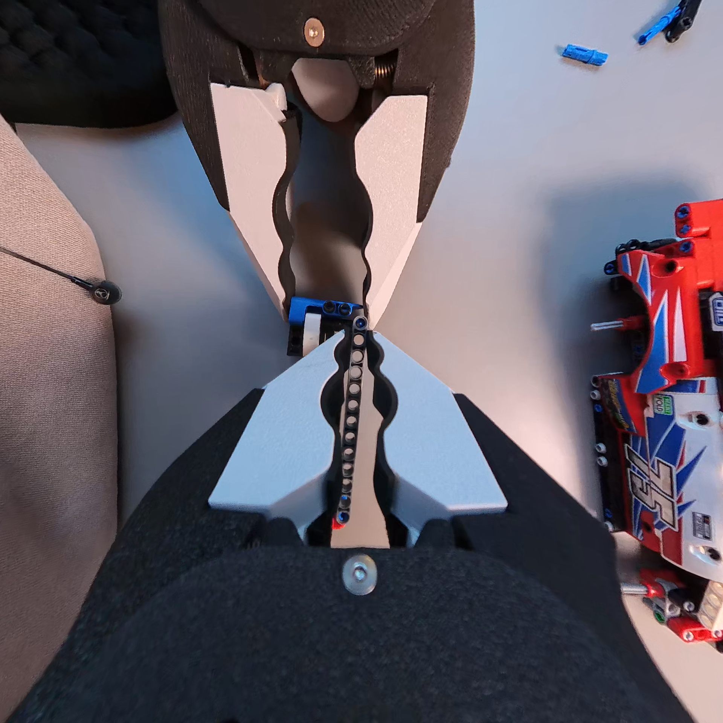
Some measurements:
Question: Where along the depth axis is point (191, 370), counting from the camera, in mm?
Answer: 181 mm

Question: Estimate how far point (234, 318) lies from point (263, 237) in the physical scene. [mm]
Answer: 66 mm

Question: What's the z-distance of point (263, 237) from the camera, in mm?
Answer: 132 mm

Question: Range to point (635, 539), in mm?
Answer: 188 mm

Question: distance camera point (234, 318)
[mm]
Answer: 181 mm

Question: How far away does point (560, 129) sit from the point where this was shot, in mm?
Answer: 180 mm

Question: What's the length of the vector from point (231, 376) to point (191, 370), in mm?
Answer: 24 mm

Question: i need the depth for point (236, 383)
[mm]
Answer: 182 mm

